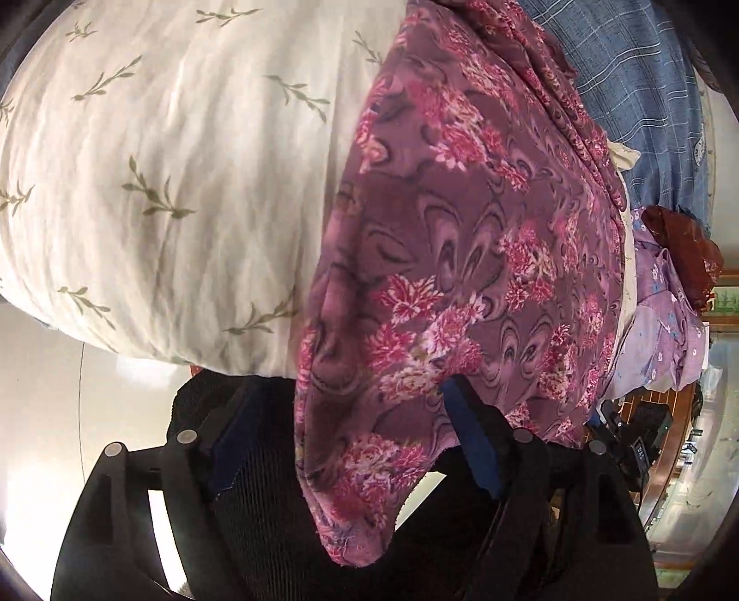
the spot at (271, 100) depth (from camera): 3 inches
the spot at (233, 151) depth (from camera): 3 inches
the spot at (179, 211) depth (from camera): 3 inches
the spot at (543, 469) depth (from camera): 2 inches
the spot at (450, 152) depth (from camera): 4 inches
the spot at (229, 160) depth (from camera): 3 inches
